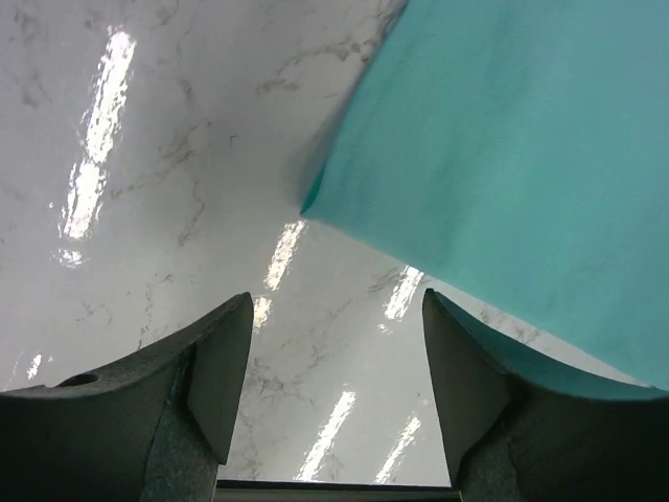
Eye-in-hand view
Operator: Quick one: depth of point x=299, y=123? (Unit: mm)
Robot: Approximately 169 mm.
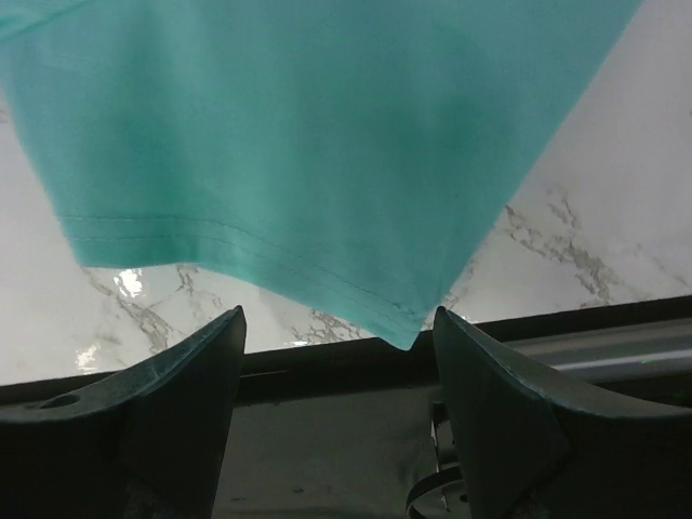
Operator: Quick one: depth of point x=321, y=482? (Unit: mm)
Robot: Approximately 214 mm.
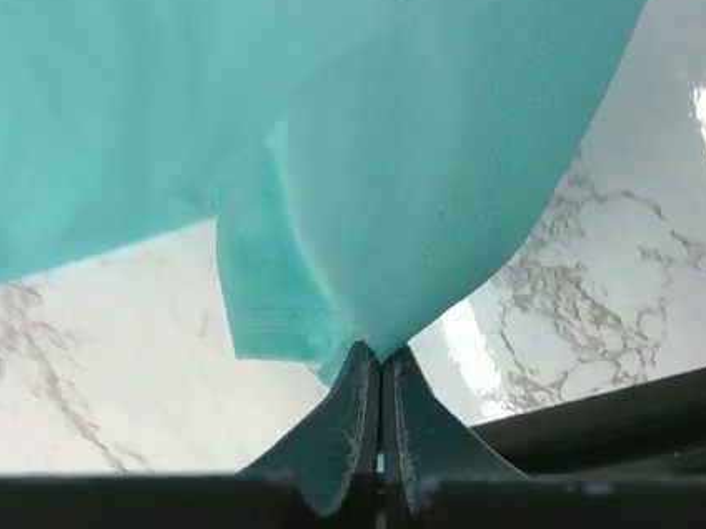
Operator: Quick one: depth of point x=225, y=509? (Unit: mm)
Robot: Approximately 34 mm.
